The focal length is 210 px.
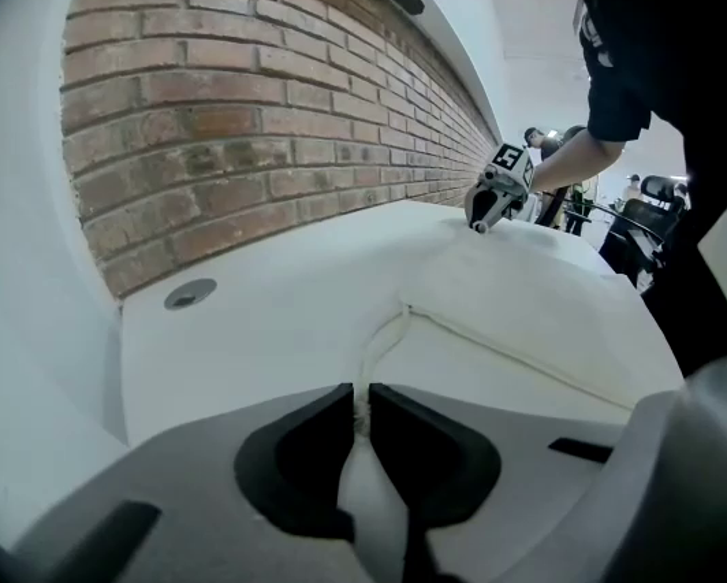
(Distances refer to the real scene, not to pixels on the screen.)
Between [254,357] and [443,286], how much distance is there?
18.0cm

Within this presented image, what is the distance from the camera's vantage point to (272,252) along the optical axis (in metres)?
0.305

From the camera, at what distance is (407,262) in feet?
0.813

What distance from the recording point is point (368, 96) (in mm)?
413

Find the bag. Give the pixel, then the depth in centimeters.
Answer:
[539,319], 16.0 centimeters

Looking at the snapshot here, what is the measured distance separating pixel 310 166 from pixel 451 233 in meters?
0.313

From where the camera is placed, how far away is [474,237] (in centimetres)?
34.6

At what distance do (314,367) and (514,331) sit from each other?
0.163 meters

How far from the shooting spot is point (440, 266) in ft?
0.772

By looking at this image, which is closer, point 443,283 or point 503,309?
point 503,309

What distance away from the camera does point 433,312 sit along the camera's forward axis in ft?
0.543

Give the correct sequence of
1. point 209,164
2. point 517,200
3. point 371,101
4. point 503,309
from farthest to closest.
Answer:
point 371,101 > point 517,200 > point 209,164 > point 503,309

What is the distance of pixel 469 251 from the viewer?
0.282m

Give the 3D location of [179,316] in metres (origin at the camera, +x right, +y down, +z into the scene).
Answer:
(-0.194, 0.029, 0.174)

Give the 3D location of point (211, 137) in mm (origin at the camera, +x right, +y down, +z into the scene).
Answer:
(-226, -227, 217)

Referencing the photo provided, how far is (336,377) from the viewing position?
137 mm

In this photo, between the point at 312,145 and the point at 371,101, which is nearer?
the point at 312,145

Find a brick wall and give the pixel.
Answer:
[264, 100]

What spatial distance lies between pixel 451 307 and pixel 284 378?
144mm
